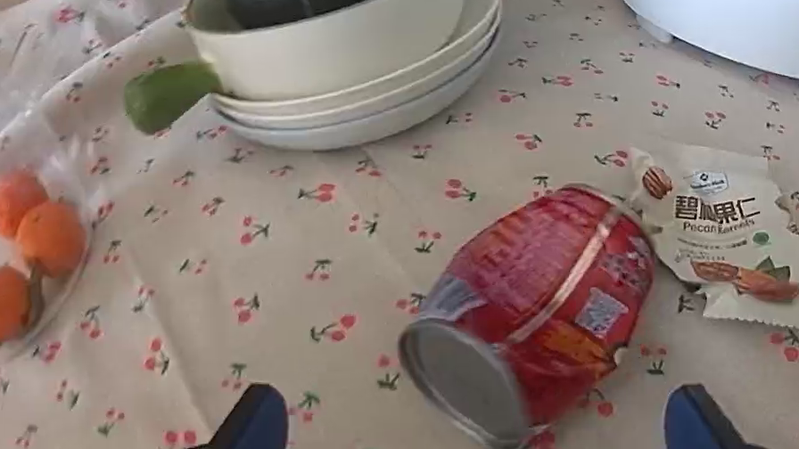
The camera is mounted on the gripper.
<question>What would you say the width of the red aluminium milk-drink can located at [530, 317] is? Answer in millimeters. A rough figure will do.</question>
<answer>60</answer>
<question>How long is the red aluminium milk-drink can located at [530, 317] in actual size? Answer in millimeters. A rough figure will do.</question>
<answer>92</answer>
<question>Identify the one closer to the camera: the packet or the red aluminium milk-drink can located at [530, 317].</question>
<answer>red aluminium milk-drink can</answer>
